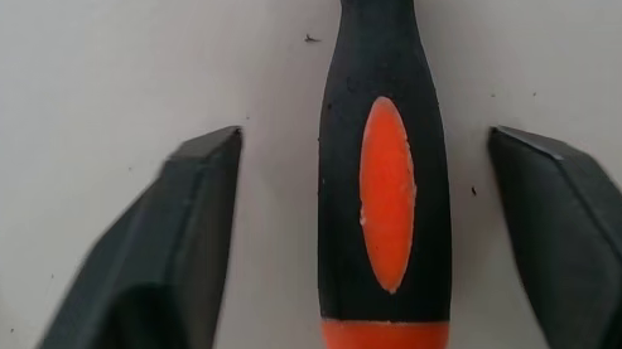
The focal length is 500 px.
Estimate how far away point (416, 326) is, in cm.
7.8
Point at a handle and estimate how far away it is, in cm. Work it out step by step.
Pixel: (385, 156)
Opposite edges: (321, 154), (444, 154)
Span in pixels = 444 − 321 = 123 px
Real span ≈ 2.1 cm
Depth = focal length × real span ÷ span in pixels = 500 × 2.1 ÷ 123 = 8.5 cm
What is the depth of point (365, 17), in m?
0.093
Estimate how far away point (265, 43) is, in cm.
10.8
